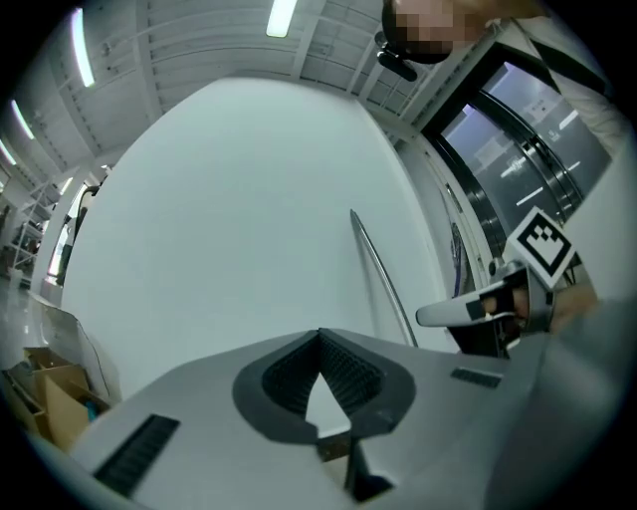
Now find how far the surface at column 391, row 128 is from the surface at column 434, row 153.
62.9 centimetres.
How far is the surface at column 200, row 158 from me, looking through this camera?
36.3 centimetres.
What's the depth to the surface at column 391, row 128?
147.4 centimetres.
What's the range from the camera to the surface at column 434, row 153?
139.9 centimetres.
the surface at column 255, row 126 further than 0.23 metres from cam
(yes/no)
Yes.
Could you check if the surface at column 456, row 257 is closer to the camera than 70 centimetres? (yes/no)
No.
